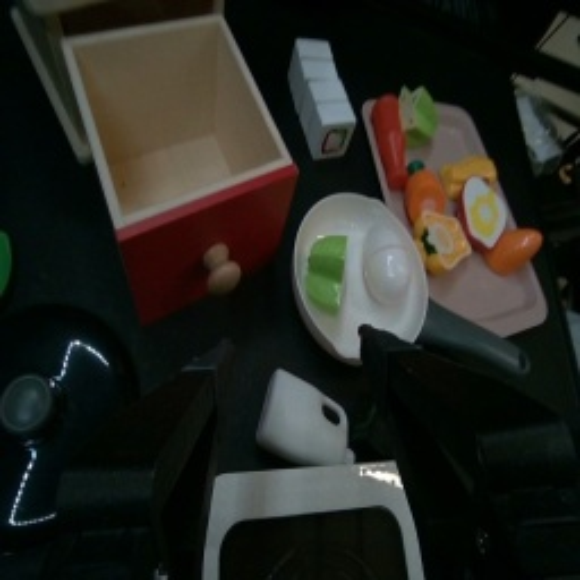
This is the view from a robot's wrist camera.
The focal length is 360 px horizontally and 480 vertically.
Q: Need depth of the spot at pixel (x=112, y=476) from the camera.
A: 0.07 meters
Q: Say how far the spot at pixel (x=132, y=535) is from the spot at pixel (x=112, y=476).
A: 0.01 meters
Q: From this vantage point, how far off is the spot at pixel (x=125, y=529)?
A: 0.07 meters
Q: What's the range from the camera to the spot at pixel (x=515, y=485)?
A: 0.07 meters
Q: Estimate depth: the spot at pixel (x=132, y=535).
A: 0.07 meters
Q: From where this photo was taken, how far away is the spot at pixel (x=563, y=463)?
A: 0.07 meters
